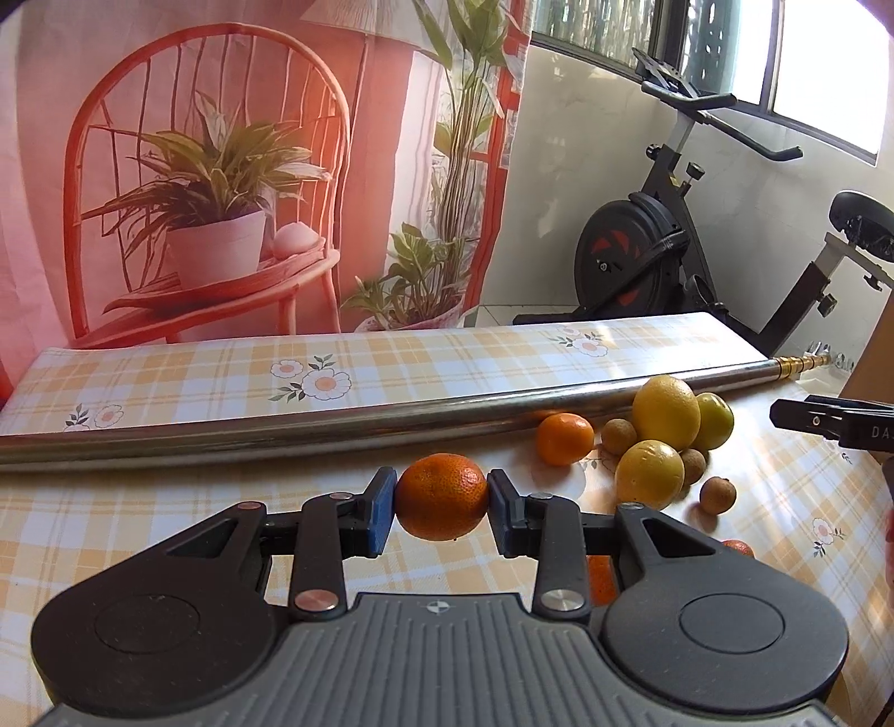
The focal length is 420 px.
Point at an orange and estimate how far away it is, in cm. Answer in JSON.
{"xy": [442, 490], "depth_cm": 13.1}
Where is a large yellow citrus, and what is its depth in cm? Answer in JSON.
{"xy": [665, 412], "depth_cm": 26.4}
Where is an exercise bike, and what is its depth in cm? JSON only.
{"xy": [641, 261], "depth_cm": 107.5}
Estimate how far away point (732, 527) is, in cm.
23.2
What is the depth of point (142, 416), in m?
0.25
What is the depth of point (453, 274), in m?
0.90
